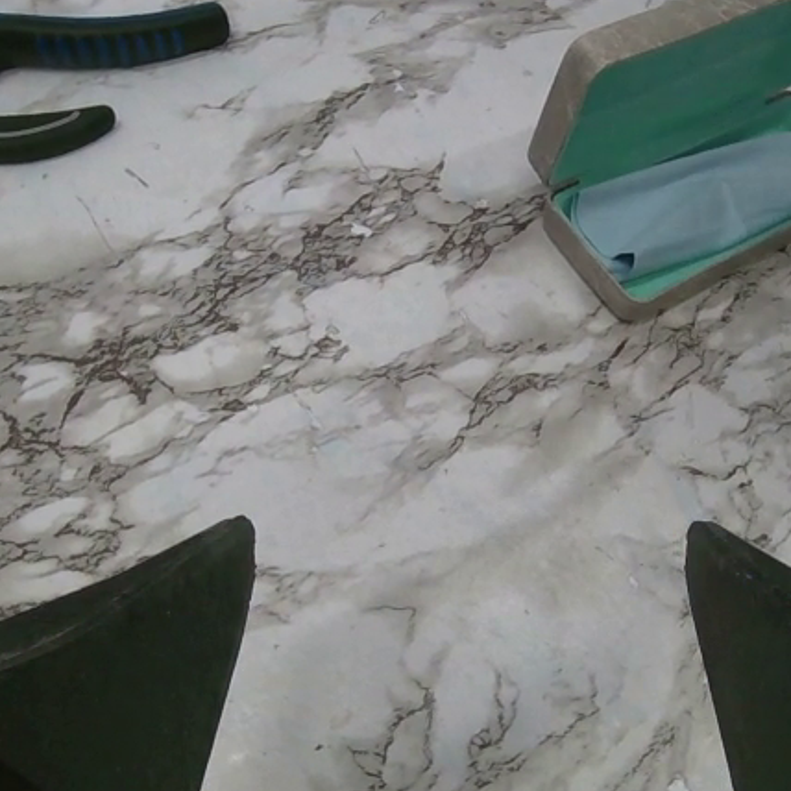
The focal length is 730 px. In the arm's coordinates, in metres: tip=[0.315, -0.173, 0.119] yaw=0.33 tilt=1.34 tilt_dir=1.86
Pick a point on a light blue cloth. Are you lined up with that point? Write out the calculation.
Light blue cloth: at (649, 220)
Going straight down, the gripper lands at: (429, 640)
Gap right in the image ≈ 0.087 m
Gap up in the image ≈ 0.180 m
Image right, in the arm's axes = (cos(yaw), sin(yaw)) = (cos(0.33), sin(0.33)) = (0.946, 0.324)
Image up, in the arm's axes = (-sin(yaw), cos(yaw)) = (-0.324, 0.946)
Move = gap right · image right + gap up · image up = 0.087 · (0.946, 0.324) + 0.180 · (-0.324, 0.946) = (0.024, 0.198) m
Target = tip + move = (0.315, -0.173) + (0.024, 0.198) = (0.339, 0.025) m
Distance to move = √(0.024² + 0.198²) = 0.199 m
Lined up (within 0.02 m)? 0.199 ≥ 0.02, so no
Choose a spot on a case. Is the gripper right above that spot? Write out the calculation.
Case: at (682, 78)
Going straight down, the gripper lands at: (429, 640)
Gap right in the image ≈ 0.087 m
Gap up in the image ≈ 0.210 m
Image right, in the arm's axes = (cos(yaw), sin(yaw)) = (cos(0.33), sin(0.33)) = (0.946, 0.324)
Image up, in the arm's axes = (-sin(yaw), cos(yaw)) = (-0.324, 0.946)
Move = gap right · image right + gap up · image up = 0.087 · (0.946, 0.324) + 0.210 · (-0.324, 0.946) = (0.014, 0.227) m
Target = tip + move = (0.315, -0.173) + (0.014, 0.227) = (0.329, 0.054) m
Distance to move = √(0.014² + 0.227²) = 0.227 m
Lined up (within 0.02 m)? 0.227 ≥ 0.02, so no
